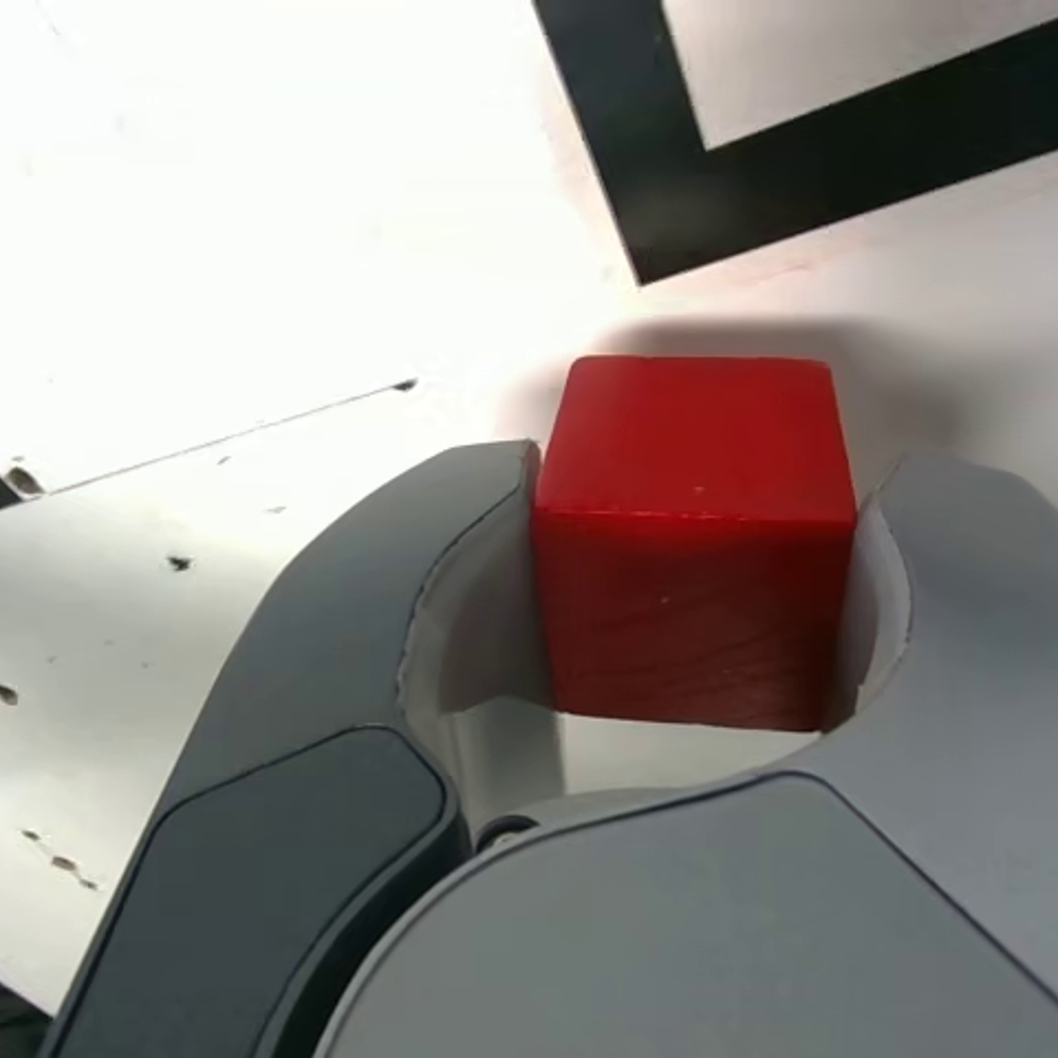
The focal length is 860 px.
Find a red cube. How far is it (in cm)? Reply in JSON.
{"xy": [695, 501], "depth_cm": 10.6}
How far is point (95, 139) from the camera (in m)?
0.155
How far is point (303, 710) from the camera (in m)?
0.078
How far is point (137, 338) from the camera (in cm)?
18.1
